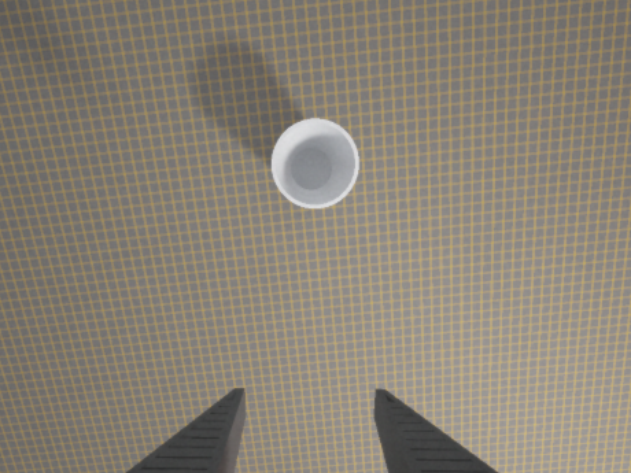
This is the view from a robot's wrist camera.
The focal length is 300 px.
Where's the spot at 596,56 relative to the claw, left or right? right
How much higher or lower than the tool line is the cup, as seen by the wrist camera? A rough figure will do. 13 cm up
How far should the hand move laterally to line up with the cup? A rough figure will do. 1 cm to the right
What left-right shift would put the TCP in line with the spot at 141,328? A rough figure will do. 20 cm to the left
